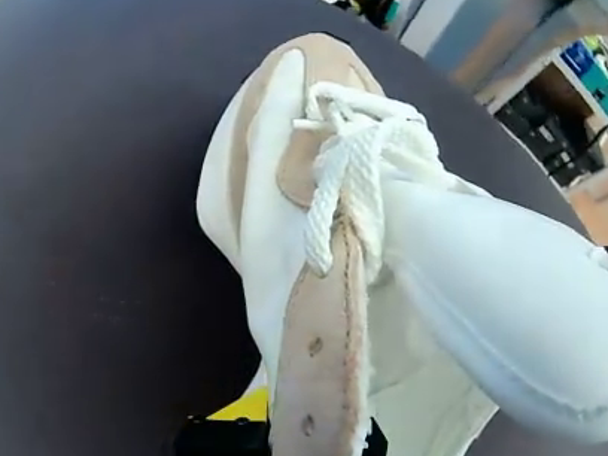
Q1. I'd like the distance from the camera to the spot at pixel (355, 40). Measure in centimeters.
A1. I'd say 36.2 cm.

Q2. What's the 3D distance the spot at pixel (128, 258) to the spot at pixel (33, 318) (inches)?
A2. I'd say 3.7 in.

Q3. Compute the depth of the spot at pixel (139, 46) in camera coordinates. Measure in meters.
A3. Roughly 0.279 m from the viewpoint.

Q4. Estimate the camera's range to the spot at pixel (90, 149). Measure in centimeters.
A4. I'd say 22.2 cm.

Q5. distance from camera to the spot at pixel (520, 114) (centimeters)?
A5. That's 143.4 cm.

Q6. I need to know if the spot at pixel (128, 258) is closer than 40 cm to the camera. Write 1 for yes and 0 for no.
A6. 1

